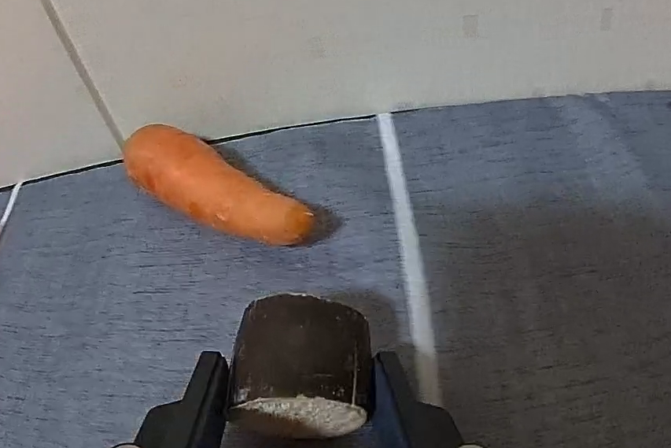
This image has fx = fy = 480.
Prompt: Is the carrot more than 2 inches wide, edge to edge? Write 1 for yes and 0 for no.
Response: 0

Prompt: From where this photo was taken, how far away is the carrot? Tell me briefly.
Response: I'd estimate 7.1 inches.

